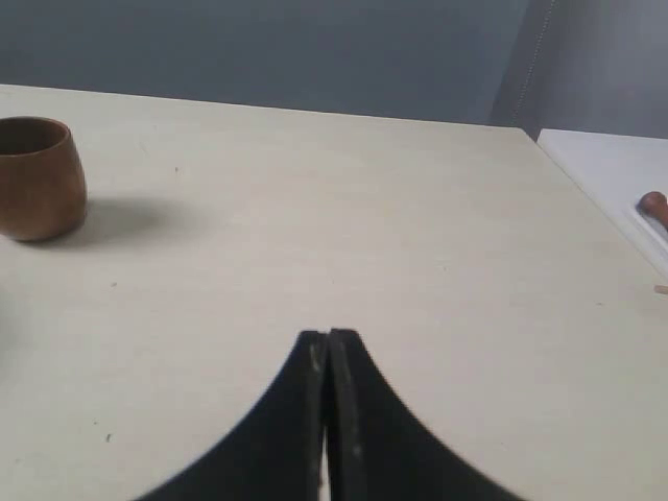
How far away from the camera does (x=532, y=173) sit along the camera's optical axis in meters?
0.602

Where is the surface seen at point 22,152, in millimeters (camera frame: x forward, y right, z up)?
(401, -239, 59)

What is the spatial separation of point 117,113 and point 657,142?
702 mm

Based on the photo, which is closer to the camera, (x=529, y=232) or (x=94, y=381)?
(x=94, y=381)

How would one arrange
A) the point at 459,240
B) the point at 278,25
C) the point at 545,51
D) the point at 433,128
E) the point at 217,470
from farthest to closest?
1. the point at 545,51
2. the point at 278,25
3. the point at 433,128
4. the point at 459,240
5. the point at 217,470

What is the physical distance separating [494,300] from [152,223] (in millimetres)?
286

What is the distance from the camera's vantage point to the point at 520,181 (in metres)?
0.580

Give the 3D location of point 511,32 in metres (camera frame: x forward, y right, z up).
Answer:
(0.894, 0.309, 0.339)

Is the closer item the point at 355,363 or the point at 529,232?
the point at 355,363

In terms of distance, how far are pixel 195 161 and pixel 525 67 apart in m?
0.672

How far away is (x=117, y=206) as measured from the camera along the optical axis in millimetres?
448

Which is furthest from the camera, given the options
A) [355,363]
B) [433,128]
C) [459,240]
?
[433,128]

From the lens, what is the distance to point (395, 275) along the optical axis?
41.7 cm

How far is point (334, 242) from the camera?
0.444 metres

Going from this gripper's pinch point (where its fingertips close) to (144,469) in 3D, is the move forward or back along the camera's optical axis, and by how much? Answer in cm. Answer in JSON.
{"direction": "forward", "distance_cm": 14.4}

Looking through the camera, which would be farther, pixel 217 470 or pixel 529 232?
pixel 529 232

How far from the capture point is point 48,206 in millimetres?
371

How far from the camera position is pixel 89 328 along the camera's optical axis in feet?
1.098

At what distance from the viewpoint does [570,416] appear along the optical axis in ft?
1.062

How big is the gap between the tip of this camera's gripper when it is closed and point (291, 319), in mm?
245

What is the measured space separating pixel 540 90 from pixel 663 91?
20.1 cm

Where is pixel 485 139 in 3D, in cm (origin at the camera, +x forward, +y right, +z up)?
(66.8, 19.8, 11.7)

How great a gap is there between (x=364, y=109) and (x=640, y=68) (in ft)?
1.470

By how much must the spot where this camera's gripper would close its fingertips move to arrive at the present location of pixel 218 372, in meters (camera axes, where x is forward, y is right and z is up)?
(0.199, -0.070, -0.056)

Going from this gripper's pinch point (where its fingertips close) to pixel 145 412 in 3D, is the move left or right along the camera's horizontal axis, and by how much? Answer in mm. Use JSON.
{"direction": "left", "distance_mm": 104}

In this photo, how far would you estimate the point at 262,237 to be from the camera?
0.437 m

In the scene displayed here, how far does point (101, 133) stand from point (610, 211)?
1.780 feet
